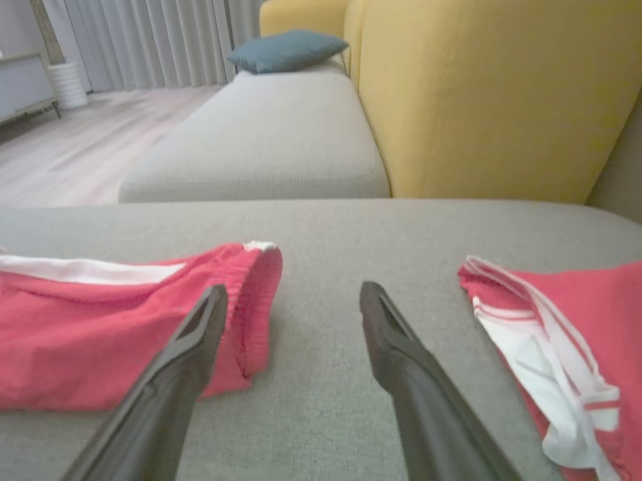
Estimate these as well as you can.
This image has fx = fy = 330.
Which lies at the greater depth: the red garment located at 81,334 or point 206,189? point 206,189
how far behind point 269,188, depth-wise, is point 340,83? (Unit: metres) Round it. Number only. 0.69
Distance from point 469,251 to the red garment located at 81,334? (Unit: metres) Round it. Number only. 0.35
